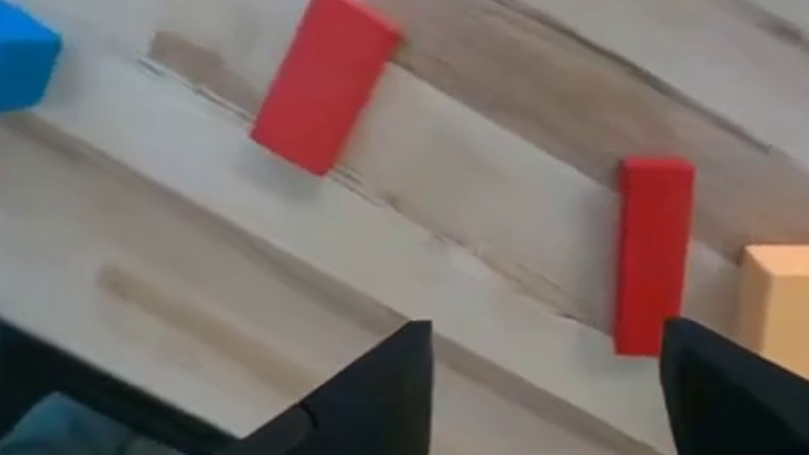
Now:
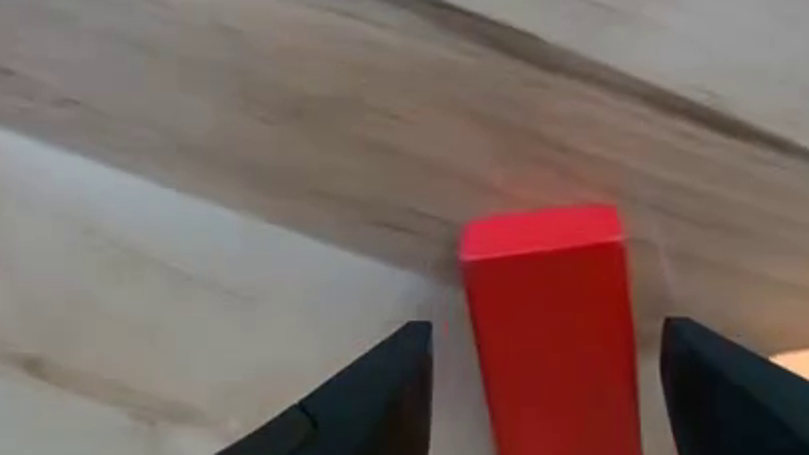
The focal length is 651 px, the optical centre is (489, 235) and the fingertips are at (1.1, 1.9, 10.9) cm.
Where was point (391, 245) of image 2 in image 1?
[585, 164]
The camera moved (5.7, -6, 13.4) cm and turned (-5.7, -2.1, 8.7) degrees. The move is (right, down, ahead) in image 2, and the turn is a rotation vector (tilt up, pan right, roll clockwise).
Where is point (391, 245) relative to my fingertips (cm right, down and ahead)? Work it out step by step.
In image 1: (585, 164)
Lens distortion: small
Without the rotation = (585, 164) rotated by (5.7, 2.1, -8.7) degrees = (594, 81)
Parallax in x = 594 - 391 = 203 px
Pixels from centre = 594 - 489 = 105 px
Depth = (focal length * move right - pixels from centre * move ahead) / parallax = (651 * 5.7 - 105 * 13.4) / 203 = (3710.7 - 1407) / 203 = 2303.7 / 203 = 11.3 cm
Right of the camera = (x - centre x) * depth / focal length = (391 - 489) * 11.3 / 651 = -1.7 cm
Down from the camera = (y - centre y) * depth / focal length = (245 - 235) * 11.3 / 651 = 0.2 cm
Offset = (right, down, depth) - fingertips = (-1.7, 0.2, 11.3) - (1.1, 1.9, 10.9) = (-2.8, -1.7, 0.4) cm
Between the fingers? maybe
